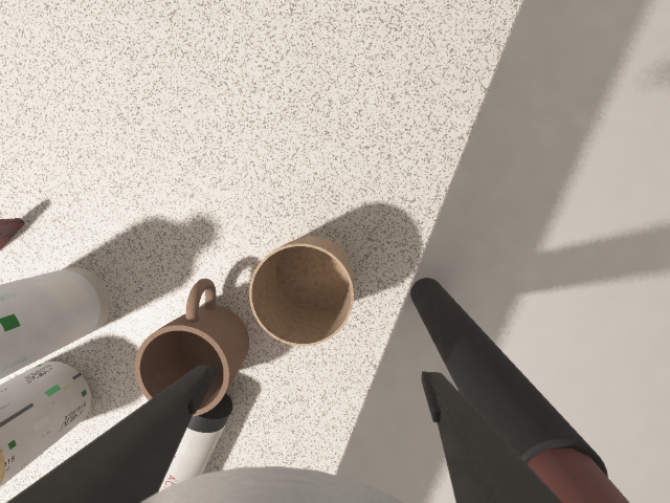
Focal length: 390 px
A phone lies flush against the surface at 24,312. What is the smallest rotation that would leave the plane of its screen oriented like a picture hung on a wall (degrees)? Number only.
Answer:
0
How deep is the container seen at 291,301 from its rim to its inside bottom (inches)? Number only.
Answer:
3
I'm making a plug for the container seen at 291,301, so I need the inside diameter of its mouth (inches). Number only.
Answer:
3
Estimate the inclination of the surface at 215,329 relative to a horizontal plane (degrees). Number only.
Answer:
89
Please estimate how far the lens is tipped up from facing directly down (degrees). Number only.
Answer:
9
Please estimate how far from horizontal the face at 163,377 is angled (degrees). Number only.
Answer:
88
